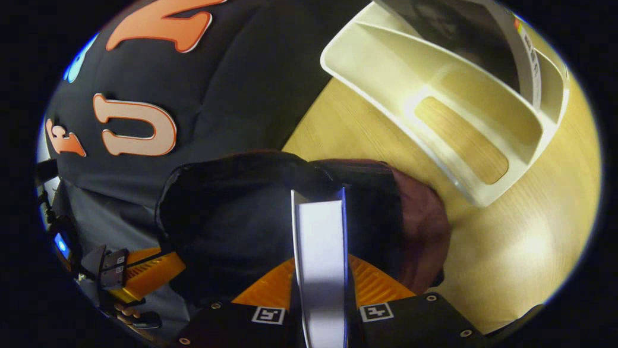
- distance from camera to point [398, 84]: 0.242 meters
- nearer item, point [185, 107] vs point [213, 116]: Point [185, 107]
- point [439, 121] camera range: 0.234 meters
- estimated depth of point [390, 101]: 0.259 meters
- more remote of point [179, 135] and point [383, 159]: Point [179, 135]
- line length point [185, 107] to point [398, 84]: 0.486 meters
